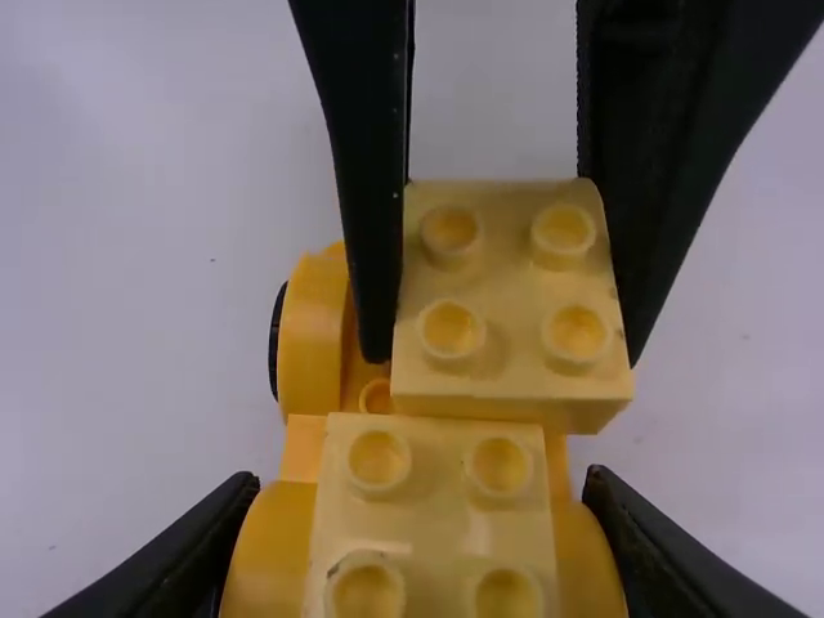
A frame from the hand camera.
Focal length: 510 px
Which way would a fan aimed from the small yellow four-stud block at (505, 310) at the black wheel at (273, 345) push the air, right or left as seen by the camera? left
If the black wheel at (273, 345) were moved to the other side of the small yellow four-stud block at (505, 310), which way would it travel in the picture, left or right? right
